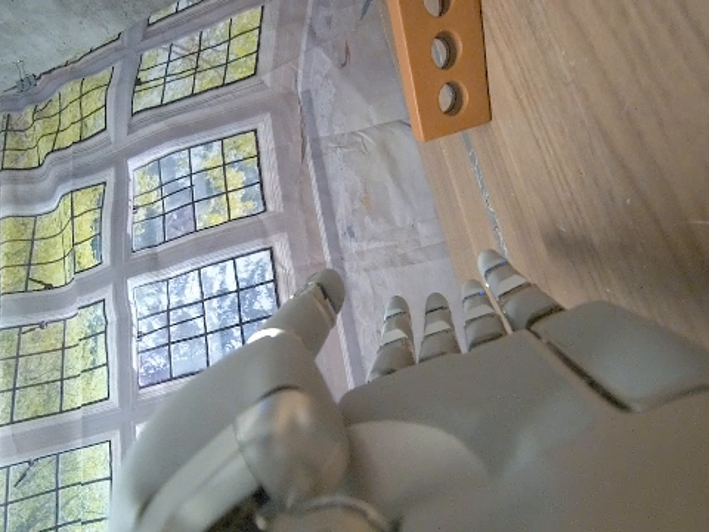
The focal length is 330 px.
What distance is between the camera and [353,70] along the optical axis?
0.649 m

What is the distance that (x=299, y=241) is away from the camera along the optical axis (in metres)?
0.583

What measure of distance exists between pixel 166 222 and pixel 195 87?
10.72 inches

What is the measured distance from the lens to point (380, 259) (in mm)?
556

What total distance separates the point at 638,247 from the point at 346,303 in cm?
44.5

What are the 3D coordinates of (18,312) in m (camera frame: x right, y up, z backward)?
(-0.647, -0.084, -0.702)

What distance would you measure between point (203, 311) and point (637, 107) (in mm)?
611

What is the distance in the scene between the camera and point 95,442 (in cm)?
60.0

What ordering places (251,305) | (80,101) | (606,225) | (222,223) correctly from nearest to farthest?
1. (606,225)
2. (251,305)
3. (222,223)
4. (80,101)

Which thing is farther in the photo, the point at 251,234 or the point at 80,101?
the point at 80,101

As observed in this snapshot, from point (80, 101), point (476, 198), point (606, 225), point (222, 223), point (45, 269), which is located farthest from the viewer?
point (80, 101)

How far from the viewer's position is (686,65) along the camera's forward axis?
3.49 inches

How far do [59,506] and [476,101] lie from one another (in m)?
0.855

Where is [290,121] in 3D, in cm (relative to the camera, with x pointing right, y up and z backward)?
(-11.8, 25.1, -64.6)

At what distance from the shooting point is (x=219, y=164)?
0.652 metres

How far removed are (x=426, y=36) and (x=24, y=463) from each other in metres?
0.878

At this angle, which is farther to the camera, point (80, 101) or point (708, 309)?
point (80, 101)

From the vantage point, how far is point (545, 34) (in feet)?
0.495

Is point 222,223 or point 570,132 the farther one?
point 222,223

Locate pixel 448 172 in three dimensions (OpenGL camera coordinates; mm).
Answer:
(121, 109, -410)

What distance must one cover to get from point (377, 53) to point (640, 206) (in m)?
0.644

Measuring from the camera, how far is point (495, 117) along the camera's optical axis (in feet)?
0.752

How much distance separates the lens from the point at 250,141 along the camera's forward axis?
0.651 m
